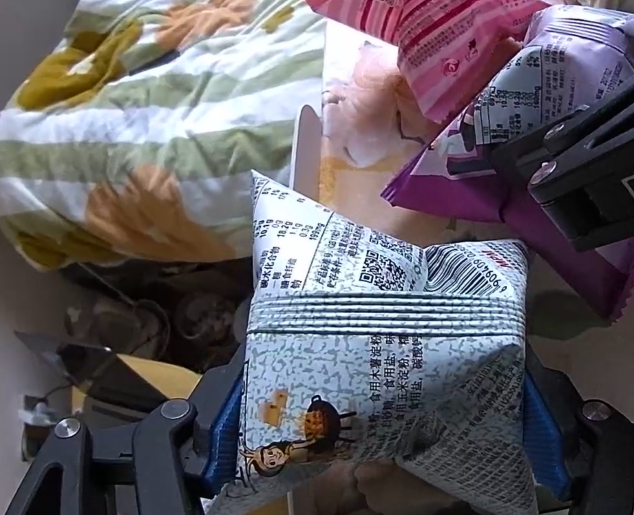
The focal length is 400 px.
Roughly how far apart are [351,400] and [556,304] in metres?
0.114

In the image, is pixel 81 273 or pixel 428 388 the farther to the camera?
pixel 81 273

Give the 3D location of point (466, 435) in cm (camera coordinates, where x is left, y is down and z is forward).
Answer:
(-3.5, 4.4, 8.6)

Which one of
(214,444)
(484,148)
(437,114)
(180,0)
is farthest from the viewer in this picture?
(180,0)

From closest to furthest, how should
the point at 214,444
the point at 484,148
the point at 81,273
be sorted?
1. the point at 214,444
2. the point at 484,148
3. the point at 81,273

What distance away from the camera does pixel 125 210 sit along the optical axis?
64.2 centimetres

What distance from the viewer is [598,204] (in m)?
0.069

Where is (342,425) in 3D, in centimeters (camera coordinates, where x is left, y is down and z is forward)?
(-0.4, 3.6, 7.9)

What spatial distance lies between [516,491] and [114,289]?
1058 mm

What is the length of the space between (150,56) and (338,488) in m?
0.832

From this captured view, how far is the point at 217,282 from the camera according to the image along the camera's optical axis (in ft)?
3.308

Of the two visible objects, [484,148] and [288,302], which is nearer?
[288,302]

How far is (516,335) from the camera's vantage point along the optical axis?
8.3cm

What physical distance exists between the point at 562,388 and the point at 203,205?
0.567 meters

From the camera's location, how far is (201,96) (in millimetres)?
620

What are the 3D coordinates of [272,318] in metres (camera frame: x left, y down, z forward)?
(0.011, 0.014, 0.093)

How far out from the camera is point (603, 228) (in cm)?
7.2

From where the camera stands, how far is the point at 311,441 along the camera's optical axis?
0.079 meters

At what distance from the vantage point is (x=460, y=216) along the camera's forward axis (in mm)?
151

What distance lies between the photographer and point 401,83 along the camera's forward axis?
217 mm

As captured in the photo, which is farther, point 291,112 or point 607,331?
point 291,112

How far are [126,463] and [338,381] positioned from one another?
0.050 meters

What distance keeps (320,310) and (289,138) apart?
1.509ft
